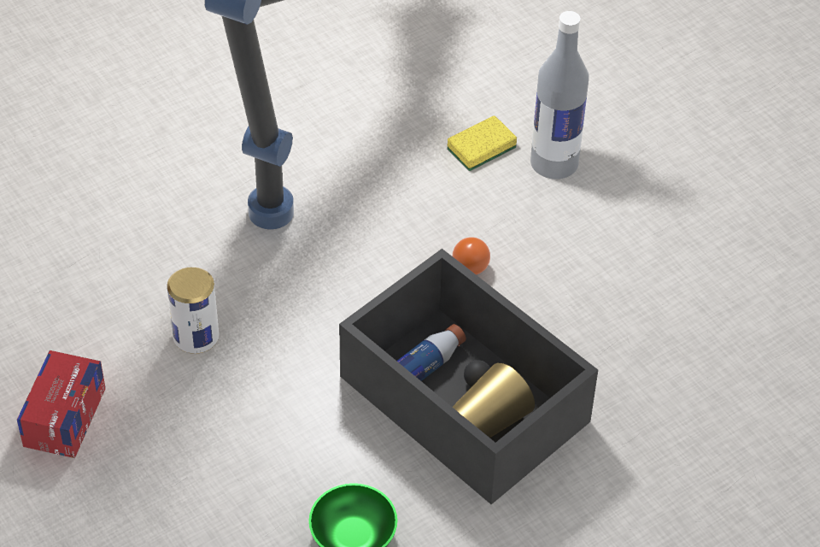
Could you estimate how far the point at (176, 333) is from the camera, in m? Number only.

2.74

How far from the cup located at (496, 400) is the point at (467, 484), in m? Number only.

0.12

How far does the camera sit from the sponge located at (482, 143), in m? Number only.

3.01

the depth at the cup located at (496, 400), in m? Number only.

2.62

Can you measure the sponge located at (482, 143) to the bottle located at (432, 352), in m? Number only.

0.44

